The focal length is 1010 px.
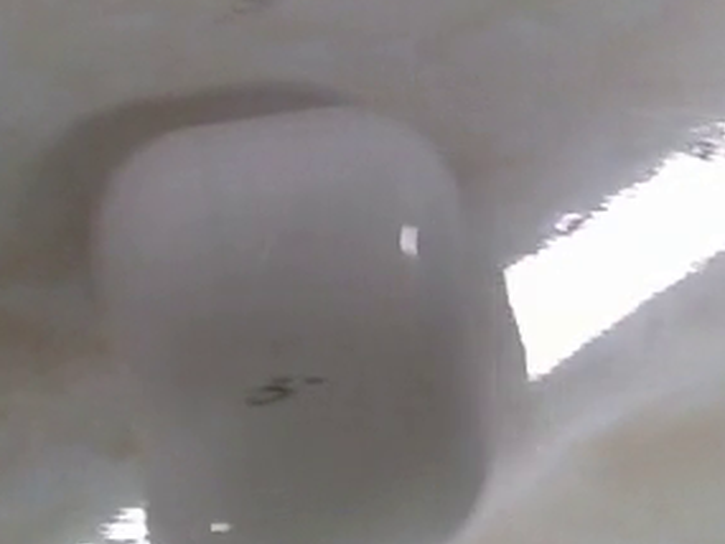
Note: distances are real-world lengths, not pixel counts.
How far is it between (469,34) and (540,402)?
53 mm

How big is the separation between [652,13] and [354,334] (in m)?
0.060

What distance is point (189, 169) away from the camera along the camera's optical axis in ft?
0.424

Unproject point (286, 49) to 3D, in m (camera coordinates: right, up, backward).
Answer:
(-0.010, 0.029, -0.129)

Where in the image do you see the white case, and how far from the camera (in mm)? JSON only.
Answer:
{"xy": [293, 346], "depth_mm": 133}

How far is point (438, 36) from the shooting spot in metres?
0.132

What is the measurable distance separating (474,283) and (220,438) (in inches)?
1.60

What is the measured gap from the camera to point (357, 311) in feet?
0.437

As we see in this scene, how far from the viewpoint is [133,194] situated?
0.129 metres

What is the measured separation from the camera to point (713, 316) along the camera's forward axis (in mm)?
147

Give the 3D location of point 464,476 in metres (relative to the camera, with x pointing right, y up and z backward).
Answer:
(0.014, -0.029, -0.144)

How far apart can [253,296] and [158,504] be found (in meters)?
0.033

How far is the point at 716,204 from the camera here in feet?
0.471

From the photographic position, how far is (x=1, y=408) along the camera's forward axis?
0.133 meters

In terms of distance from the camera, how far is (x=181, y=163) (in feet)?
0.424
